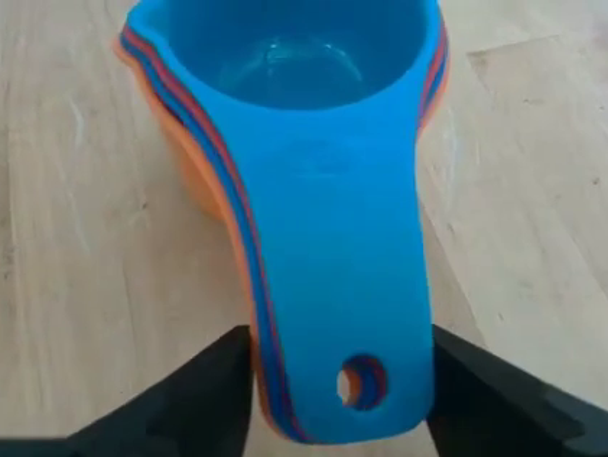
the blue cup near (305, 74) up/down from approach axis (gripper frame): 5.9 cm up.
the blue cup near (305, 74) forward offset from the jaw tips along the approach axis: 4.3 cm.
lateral move to align with the blue cup near (305, 74): 0.5 cm left.
